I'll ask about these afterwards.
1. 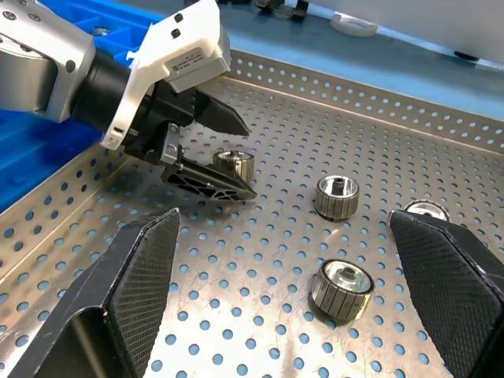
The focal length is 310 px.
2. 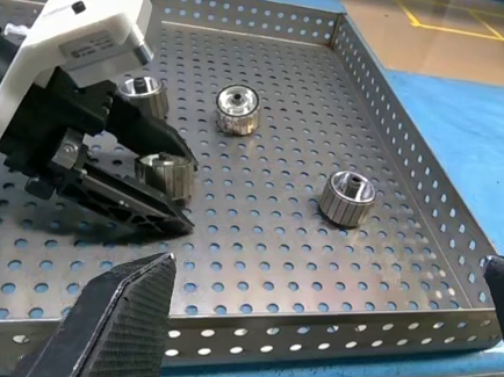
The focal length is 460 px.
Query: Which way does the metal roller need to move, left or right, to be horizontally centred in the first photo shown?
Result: left
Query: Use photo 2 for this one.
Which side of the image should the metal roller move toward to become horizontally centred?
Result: left
